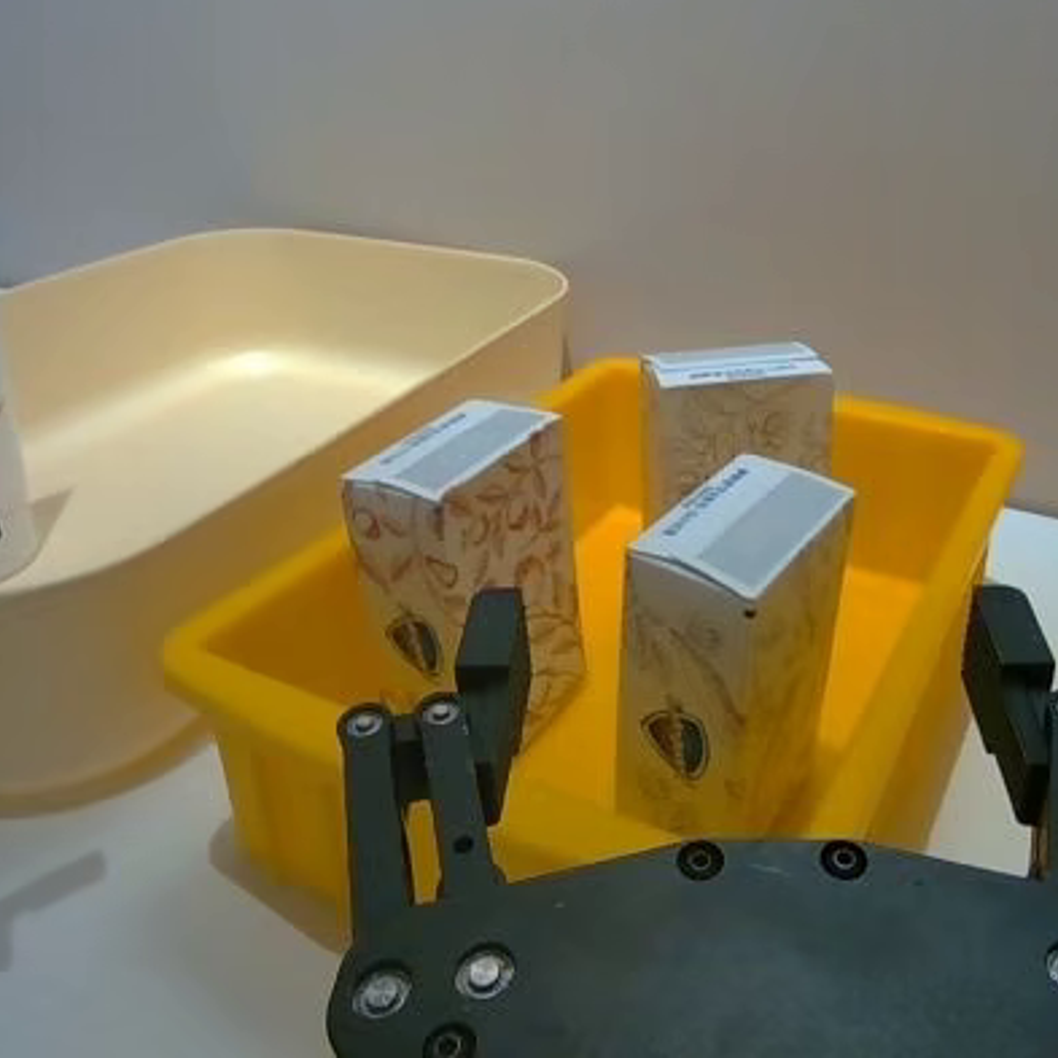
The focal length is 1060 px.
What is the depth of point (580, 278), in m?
0.548
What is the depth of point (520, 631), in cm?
16.3
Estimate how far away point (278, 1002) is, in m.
0.256
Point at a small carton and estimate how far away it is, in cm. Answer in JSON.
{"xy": [456, 512], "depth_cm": 27.9}
